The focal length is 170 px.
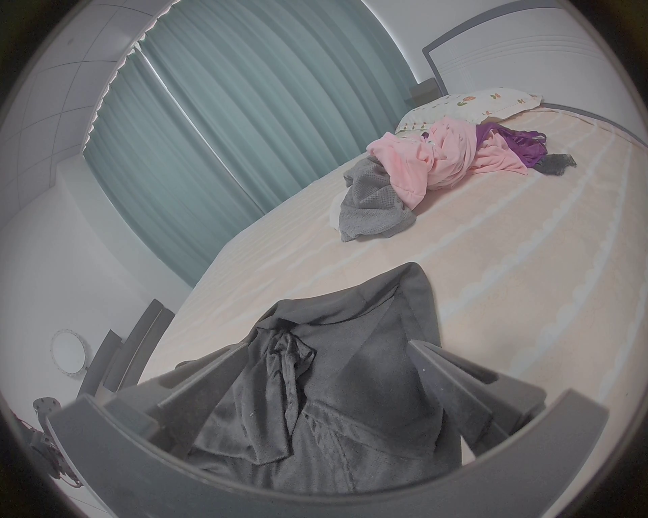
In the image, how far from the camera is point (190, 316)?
1.806 ft

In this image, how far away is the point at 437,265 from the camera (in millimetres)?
176

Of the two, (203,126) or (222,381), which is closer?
(222,381)

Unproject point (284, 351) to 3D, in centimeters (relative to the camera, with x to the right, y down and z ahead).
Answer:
(-4.7, 11.1, 19.3)

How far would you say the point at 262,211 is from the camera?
5.045 feet

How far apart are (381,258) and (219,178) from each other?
5.368 ft

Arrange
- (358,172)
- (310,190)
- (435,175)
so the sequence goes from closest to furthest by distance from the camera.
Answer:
(435,175) → (358,172) → (310,190)

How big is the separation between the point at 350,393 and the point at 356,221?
245 mm

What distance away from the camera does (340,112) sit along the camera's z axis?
1.08 m

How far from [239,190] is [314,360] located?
5.250 feet

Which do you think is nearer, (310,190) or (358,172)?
(358,172)

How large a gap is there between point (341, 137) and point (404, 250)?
4.409ft

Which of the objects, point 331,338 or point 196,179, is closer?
point 331,338

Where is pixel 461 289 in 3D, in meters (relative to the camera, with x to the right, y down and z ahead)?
(0.134, 0.029, 0.141)

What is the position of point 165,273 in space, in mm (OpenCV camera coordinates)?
(-2093, 189, 1825)

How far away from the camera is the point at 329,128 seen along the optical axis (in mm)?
1149

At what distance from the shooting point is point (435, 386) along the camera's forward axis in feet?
0.20

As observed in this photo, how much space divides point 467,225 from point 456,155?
4.88 inches

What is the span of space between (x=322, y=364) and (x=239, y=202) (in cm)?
164.0

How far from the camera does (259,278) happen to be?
421mm

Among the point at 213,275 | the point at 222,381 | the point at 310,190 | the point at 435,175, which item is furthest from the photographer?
the point at 310,190

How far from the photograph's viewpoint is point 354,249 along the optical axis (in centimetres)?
28.7

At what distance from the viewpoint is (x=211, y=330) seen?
368 millimetres
